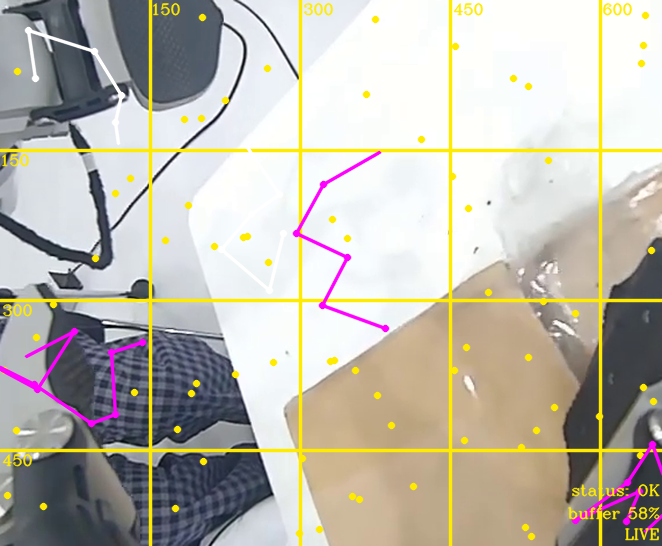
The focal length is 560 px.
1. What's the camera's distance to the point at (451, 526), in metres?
Close to 0.175 meters.
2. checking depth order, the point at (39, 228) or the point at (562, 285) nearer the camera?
The point at (562, 285) is in front.
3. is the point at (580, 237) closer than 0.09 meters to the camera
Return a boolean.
false
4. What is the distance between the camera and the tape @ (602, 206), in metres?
Maybe 0.147 meters.
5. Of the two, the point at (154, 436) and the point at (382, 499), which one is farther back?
The point at (154, 436) is the more distant one.
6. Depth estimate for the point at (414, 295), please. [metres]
Depth: 0.380 meters.
